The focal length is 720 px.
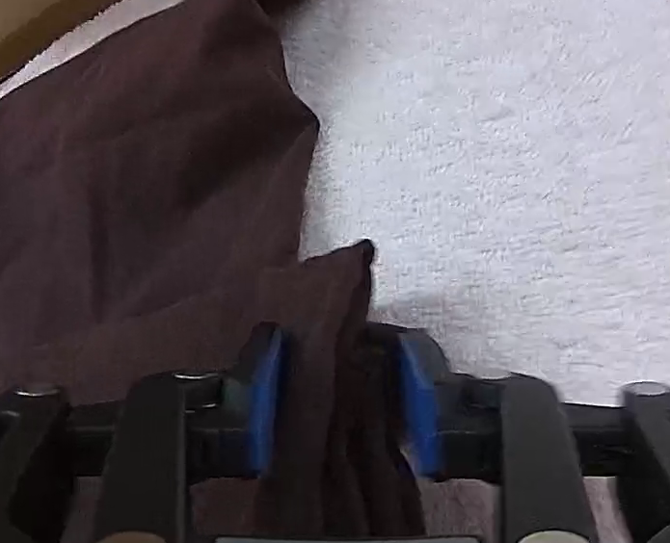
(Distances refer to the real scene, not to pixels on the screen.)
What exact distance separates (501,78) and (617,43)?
36 millimetres

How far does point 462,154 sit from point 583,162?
0.04 meters

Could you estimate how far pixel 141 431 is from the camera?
0.277ft

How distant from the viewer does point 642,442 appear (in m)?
0.08

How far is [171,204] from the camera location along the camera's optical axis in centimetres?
21.3

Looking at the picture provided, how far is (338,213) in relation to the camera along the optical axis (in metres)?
0.21

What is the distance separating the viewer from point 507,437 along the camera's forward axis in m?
0.08

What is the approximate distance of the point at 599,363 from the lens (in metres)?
0.16

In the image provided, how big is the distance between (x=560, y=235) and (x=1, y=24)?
0.36 m

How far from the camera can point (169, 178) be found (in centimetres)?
21.3

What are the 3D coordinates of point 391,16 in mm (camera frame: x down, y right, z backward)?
(-89, 20, -239)

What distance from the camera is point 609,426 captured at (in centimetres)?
8.8

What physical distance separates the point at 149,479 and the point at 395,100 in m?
0.17

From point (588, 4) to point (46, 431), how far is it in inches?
7.33

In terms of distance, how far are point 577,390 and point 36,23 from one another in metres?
0.37

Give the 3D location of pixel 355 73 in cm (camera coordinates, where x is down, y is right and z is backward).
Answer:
(-6.7, 0.7, -23.8)

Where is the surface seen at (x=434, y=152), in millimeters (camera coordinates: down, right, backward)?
(-35, 29, -207)

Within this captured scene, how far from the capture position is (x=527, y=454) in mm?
78
